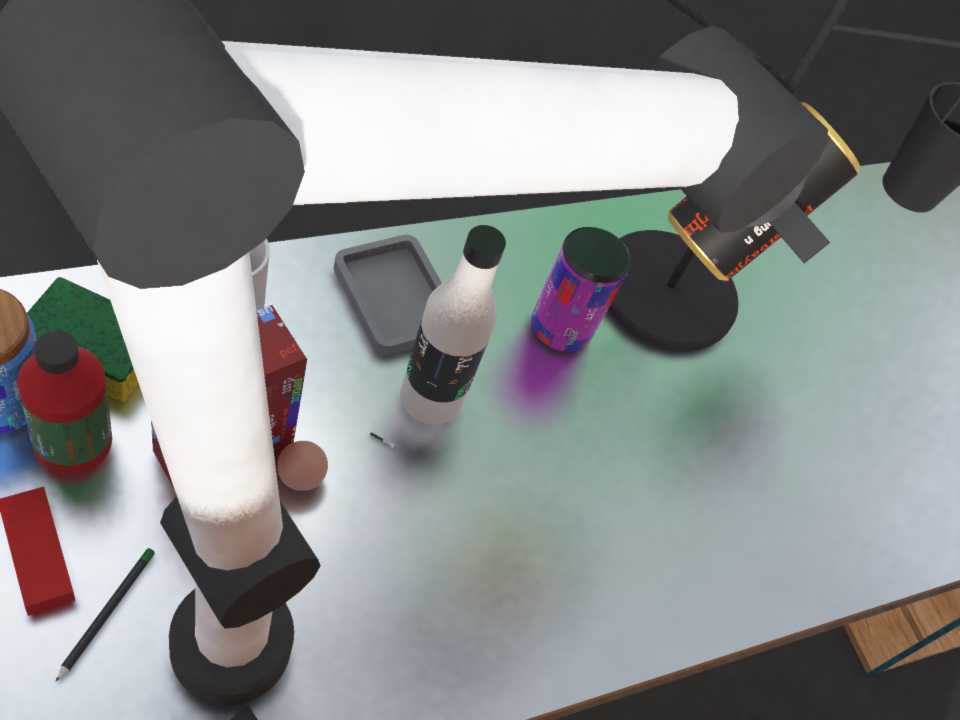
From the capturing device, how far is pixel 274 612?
820 millimetres

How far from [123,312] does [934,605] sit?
1.676 metres

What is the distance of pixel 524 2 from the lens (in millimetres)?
2691

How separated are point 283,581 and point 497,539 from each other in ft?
1.020

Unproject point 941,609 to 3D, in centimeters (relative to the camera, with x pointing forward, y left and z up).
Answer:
(175.7, -76.0, -41.1)

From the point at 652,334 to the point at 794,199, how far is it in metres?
0.448

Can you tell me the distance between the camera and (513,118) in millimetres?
409

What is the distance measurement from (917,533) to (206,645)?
680 mm

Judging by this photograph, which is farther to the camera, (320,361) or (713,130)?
(320,361)

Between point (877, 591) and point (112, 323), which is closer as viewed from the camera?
point (112, 323)

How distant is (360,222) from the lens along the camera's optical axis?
85.59 inches

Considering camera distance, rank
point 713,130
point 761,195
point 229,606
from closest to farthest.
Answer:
1. point 713,130
2. point 761,195
3. point 229,606

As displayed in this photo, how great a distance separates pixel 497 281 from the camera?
109.6cm

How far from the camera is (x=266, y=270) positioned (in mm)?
938

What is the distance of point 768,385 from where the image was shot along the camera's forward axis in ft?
3.609

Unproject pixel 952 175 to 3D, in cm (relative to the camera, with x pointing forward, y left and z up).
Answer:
(94.7, -41.9, 16.4)

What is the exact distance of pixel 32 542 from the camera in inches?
32.46

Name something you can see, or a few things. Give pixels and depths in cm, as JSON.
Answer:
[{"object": "bottle", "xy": [454, 332], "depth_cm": 86.9}]
